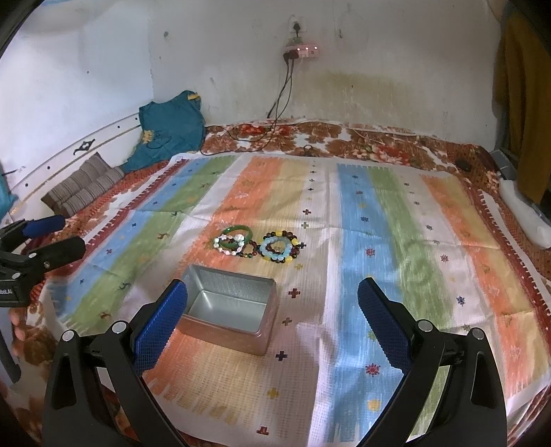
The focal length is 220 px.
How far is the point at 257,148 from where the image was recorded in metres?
0.897

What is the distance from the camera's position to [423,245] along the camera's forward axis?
40.5cm

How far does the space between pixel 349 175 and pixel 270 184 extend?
0.880 ft

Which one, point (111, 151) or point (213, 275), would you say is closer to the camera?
point (213, 275)

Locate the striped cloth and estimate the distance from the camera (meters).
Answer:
(382, 212), 0.510 meters

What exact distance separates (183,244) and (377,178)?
2.044ft

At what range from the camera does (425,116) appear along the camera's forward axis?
31.52 inches

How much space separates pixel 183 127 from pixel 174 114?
0.526 ft

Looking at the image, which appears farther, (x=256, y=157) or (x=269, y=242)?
(x=256, y=157)

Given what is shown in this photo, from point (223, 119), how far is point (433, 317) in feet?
4.206

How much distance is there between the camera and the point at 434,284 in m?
0.322

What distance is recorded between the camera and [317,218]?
19.64 inches

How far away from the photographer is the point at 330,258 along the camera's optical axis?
399 millimetres

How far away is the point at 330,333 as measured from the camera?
0.889 feet

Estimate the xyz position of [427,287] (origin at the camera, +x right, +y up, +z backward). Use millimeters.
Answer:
(286, -122, -320)

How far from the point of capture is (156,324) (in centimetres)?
7.4

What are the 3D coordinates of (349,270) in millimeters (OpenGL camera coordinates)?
(136, -87, -375)

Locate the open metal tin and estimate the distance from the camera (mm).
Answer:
(229,306), 323 mm
